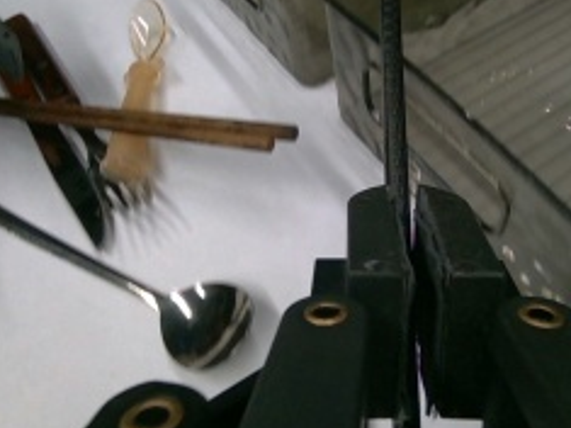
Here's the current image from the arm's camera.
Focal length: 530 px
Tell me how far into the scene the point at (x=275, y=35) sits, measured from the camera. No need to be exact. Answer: In this image, the depth of the point at (x=275, y=35) is roughly 0.28 meters.
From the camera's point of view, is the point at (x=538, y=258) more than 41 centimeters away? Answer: No.
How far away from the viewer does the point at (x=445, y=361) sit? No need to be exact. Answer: Measured from the camera, the point at (x=445, y=361) is 0.07 meters away.
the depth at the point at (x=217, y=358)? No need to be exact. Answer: From the viewpoint of this photo, the point at (x=217, y=358) is 0.21 meters away.
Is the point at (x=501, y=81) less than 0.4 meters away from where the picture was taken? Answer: Yes.
